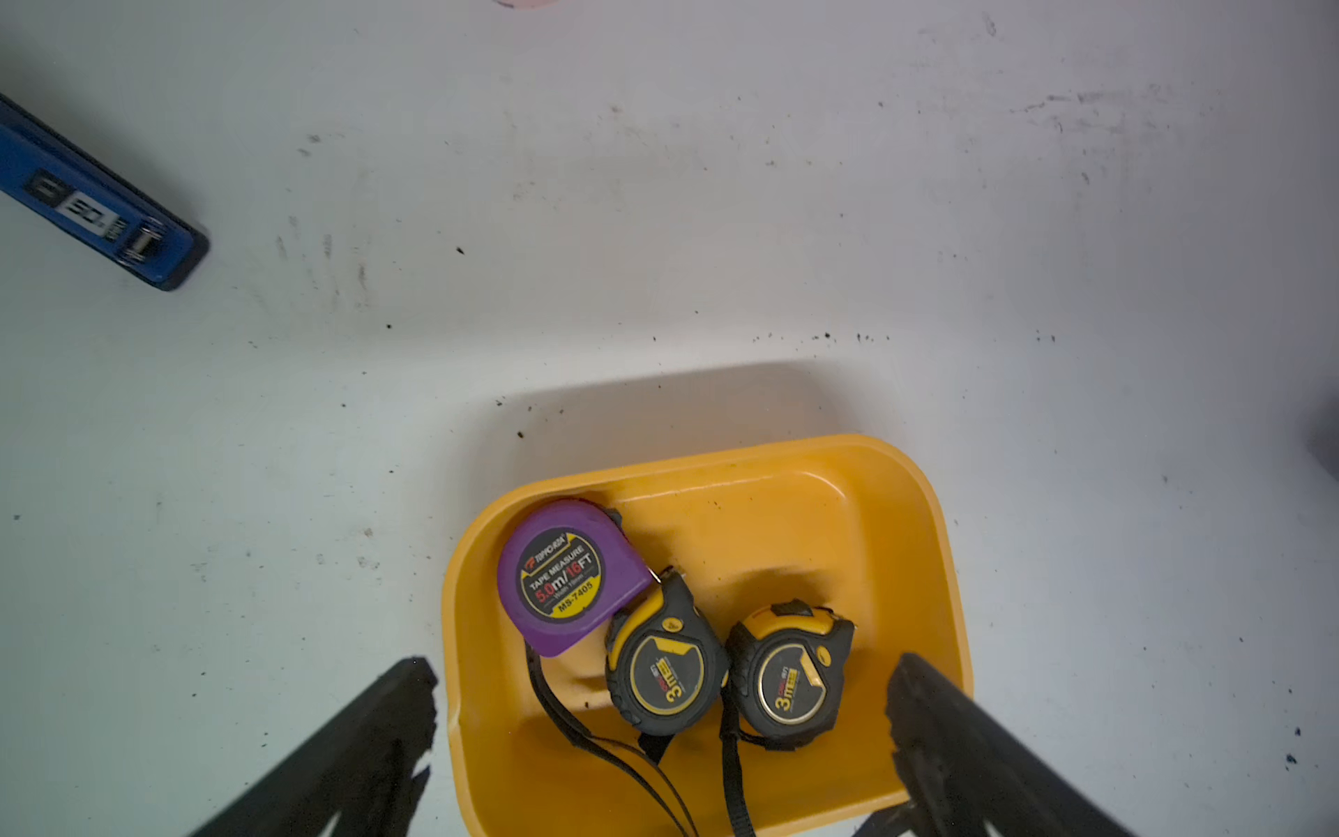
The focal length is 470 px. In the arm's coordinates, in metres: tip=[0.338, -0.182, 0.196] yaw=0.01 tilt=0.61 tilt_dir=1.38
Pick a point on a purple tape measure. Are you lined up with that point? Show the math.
Purple tape measure: pixel (574, 570)
Where the gripper would land if lowered vertically: (621, 556)
Error right in the picture: about -0.024 m
Error up in the picture: about -0.007 m
Picture right, in the arm's axes = (cos(yaw), sin(yaw)) = (cos(0.01), sin(0.01)) = (1.000, 0.010)
Picture up, in the arm's axes = (-sin(yaw), cos(yaw)) = (-0.010, 1.000)
Move = error right * picture right + error up * picture up = -0.024 * (1.000, 0.010) + (-0.007) * (-0.010, 1.000) = (-0.024, -0.007) m
Goal = tip + move = (0.338, -0.182) + (-0.024, -0.007) = (0.314, -0.189) m
Length of the move = sqrt((-0.024)^2 + (-0.007)^2) = 0.025 m
Lined up (within 0.02 m)? 0.025 >= 0.02, so no
